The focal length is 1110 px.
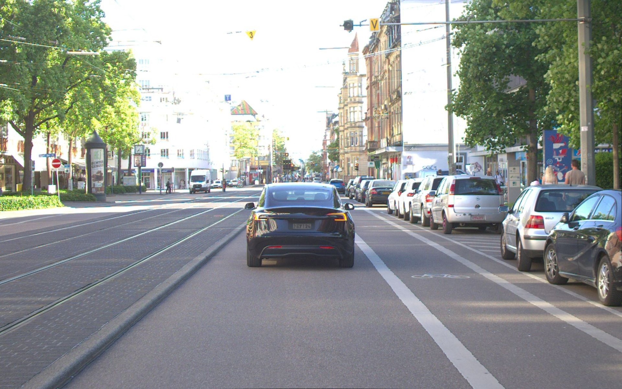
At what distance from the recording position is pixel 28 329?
1143 centimetres

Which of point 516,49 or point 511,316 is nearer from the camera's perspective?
point 511,316

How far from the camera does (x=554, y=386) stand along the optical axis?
852 cm

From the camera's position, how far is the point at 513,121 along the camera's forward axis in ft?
162

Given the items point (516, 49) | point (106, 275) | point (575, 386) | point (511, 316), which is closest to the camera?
point (575, 386)

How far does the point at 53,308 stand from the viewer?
42.9 feet

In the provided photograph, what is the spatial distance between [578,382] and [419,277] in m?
9.37

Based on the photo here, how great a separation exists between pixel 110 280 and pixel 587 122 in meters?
21.0

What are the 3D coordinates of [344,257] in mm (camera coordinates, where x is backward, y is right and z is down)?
(-17953, 580, 1075)

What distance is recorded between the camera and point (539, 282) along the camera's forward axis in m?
17.2

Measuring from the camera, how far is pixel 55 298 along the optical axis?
47.2ft

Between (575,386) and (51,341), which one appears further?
(51,341)

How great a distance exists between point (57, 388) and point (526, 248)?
1225 centimetres

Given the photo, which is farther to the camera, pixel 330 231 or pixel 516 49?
pixel 516 49

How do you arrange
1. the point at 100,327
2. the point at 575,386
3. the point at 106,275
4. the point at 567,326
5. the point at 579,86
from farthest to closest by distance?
the point at 579,86 → the point at 106,275 → the point at 567,326 → the point at 100,327 → the point at 575,386

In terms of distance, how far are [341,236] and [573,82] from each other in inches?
724

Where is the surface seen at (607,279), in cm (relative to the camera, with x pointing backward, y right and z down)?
(-1395, 375, 111)

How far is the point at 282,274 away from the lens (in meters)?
18.5

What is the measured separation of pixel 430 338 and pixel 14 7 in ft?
208

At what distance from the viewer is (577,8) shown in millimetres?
33048

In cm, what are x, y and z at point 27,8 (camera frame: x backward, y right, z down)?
(-7043, -1788, -1147)

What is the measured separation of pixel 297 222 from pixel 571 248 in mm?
4460

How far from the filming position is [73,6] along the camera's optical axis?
231ft
